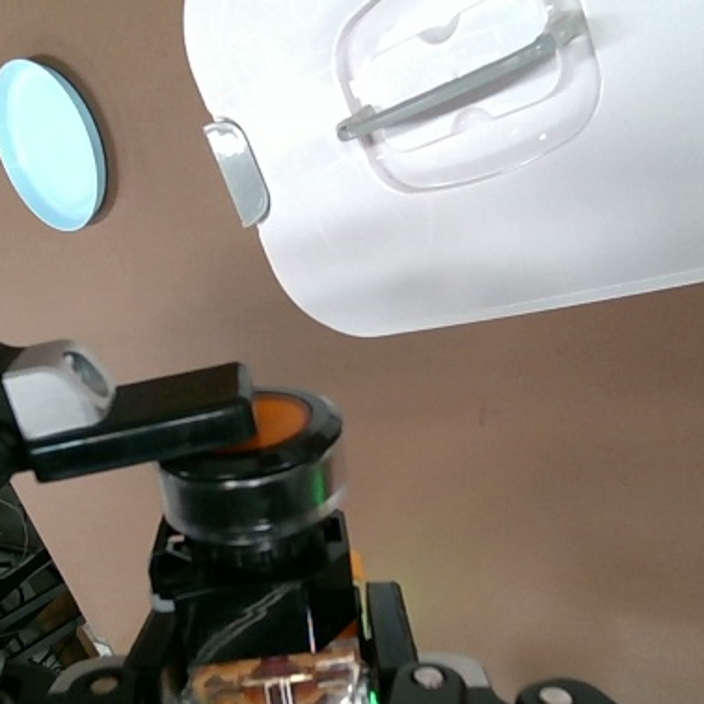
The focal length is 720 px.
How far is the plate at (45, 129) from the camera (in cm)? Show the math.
Real size ~ 18.6 cm
Edge pixels: (13, 59), (83, 226)
Size in the image = sqrt((83 - 13)**2 + (226 - 59)**2) = 181 px
Distance = focal length * real size / size in the image = 720 * 18.6 / 181 = 74.0 cm
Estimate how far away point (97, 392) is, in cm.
16.7
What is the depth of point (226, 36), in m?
0.405
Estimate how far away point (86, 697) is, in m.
0.112
